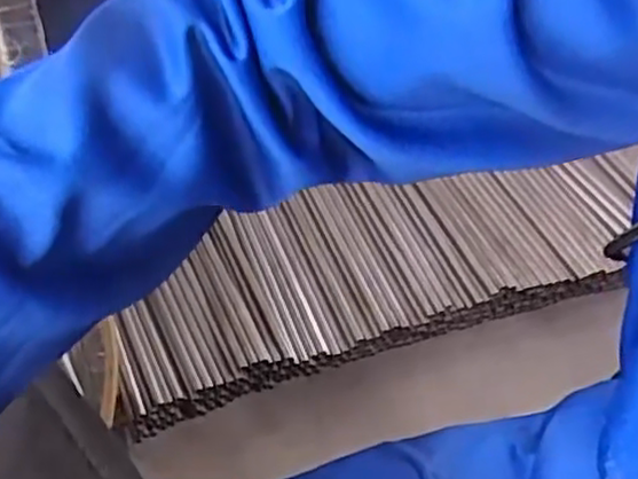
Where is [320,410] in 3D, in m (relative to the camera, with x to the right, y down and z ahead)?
(-0.005, 0.258, 1.208)

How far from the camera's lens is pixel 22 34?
0.542 m

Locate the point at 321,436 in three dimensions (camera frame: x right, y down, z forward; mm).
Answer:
(-4, 300, 1223)

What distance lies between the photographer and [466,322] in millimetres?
1172

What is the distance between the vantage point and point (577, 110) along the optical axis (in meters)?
0.301

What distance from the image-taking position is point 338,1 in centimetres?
29.7

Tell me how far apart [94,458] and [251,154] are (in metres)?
0.173

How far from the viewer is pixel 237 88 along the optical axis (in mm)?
308

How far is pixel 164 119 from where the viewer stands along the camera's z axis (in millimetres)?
300

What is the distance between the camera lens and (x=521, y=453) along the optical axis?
0.556 m

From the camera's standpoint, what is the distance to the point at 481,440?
0.587 m

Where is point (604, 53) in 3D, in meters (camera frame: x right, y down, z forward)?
(0.093, -0.062, 0.278)

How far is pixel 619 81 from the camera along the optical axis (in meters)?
0.288
